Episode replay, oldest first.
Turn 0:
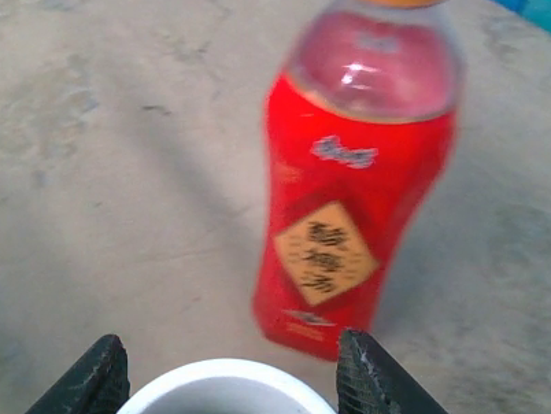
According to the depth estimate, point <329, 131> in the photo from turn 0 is 16.0 centimetres from the camera.
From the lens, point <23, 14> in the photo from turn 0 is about 46.5 centimetres away.
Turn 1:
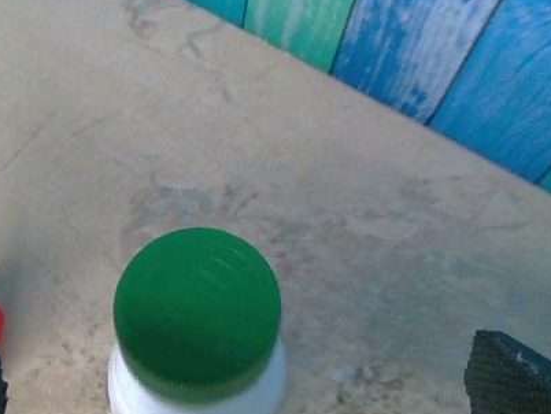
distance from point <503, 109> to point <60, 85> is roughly 34.3 centimetres
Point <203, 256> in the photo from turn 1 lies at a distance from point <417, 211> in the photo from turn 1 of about 28.6 centimetres.
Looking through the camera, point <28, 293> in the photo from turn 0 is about 30.1 centimetres away.
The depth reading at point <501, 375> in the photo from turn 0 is 29.5 centimetres.
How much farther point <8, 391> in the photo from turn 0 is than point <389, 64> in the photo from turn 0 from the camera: 11.7 centimetres.
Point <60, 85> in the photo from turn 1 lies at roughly 41.0 centimetres from the camera.
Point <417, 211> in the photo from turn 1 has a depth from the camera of 39.6 centimetres.
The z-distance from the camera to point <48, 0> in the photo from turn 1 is 46.0 centimetres.
